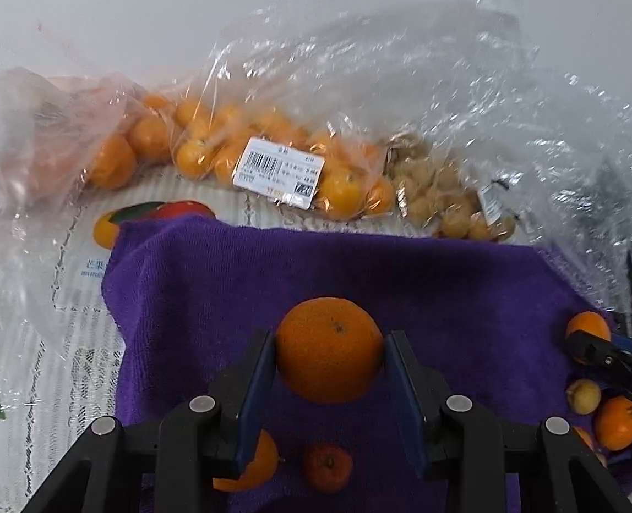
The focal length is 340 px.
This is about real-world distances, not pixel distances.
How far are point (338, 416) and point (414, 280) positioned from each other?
9.5cm

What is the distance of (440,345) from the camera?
0.624 ft

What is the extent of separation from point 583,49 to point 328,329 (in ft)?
1.360

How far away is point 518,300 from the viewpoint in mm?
226

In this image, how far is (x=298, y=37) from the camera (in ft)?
0.717

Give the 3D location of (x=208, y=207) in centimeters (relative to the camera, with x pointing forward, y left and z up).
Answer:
(22.5, 7.4, 3.4)

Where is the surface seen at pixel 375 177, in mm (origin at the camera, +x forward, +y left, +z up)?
(241, -43, 58)

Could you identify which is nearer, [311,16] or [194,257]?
[194,257]

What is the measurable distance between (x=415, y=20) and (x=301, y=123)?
5.17 inches

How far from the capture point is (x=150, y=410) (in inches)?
4.19

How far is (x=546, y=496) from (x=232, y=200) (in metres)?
0.234

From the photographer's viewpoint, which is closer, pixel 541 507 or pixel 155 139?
pixel 541 507

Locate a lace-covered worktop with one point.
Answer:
(76, 312)

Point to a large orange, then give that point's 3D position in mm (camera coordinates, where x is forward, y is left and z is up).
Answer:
(330, 349), at (107, -4, -30)

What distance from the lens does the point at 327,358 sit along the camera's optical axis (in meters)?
0.106

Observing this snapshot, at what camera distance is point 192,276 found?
0.519 ft

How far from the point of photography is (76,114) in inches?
6.55

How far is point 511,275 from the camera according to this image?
0.729 ft

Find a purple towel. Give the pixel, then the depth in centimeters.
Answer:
(335,268), 18.6 centimeters

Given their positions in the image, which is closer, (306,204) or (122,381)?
(122,381)
